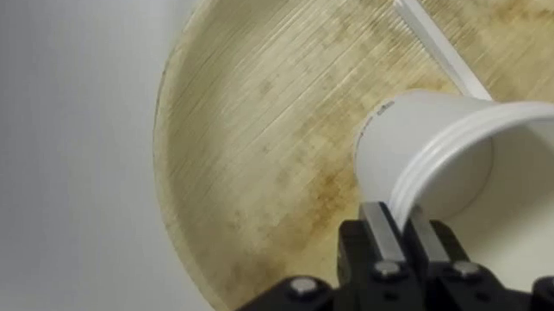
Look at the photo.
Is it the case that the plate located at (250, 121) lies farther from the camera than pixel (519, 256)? Yes
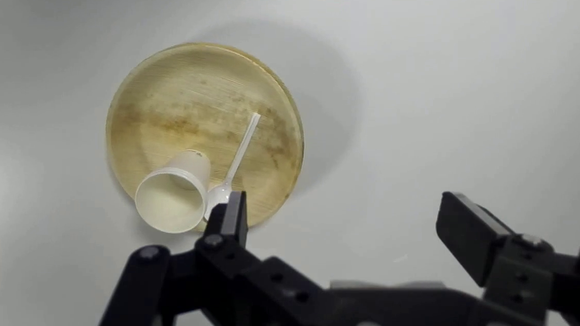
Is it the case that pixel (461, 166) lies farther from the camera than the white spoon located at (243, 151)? Yes
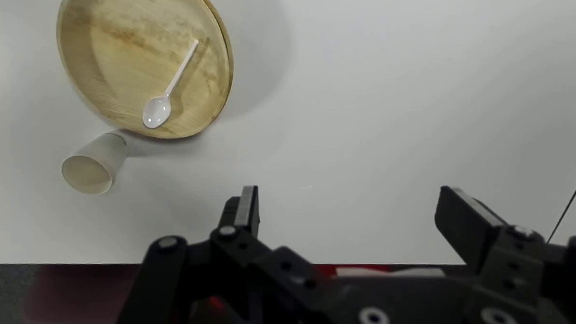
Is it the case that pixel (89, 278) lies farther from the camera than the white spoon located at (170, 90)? Yes
